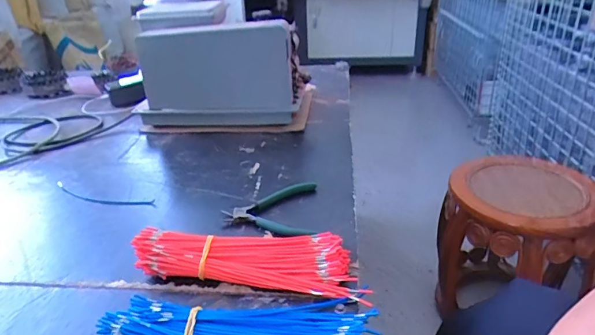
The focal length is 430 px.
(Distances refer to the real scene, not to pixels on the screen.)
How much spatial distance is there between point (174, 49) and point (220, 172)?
0.939 feet

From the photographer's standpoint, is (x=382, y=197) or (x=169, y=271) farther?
(x=382, y=197)

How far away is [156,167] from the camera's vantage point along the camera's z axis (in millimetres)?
764

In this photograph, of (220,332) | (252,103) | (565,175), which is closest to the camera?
(220,332)

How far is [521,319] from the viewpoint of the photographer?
0.407 meters

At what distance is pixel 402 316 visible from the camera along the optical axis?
1.124 meters

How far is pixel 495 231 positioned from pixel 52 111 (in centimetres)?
105.6

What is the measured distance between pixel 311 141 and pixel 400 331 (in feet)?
1.855

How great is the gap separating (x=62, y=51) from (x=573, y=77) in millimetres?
2058

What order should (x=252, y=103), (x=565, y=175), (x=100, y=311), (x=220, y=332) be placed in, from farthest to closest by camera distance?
(x=565, y=175) > (x=252, y=103) > (x=100, y=311) > (x=220, y=332)

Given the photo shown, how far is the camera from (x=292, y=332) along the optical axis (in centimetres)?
41.4

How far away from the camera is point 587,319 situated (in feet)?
0.998

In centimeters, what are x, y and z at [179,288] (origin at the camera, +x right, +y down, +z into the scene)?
(-13.3, 13.7, 48.5)

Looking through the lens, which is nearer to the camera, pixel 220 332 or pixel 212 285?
pixel 220 332

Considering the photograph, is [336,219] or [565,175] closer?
[336,219]

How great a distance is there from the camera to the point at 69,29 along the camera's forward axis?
2064mm

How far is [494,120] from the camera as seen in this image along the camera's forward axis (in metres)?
1.543

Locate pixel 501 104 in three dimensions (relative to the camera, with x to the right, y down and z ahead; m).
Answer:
(0.691, -0.214, 1.448)

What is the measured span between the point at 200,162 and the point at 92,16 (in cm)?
200.5

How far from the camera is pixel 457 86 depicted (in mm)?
2076

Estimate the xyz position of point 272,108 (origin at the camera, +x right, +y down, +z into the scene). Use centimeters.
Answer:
(-5.0, -11.7, 85.5)

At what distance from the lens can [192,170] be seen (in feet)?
2.411

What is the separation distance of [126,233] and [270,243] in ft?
0.726
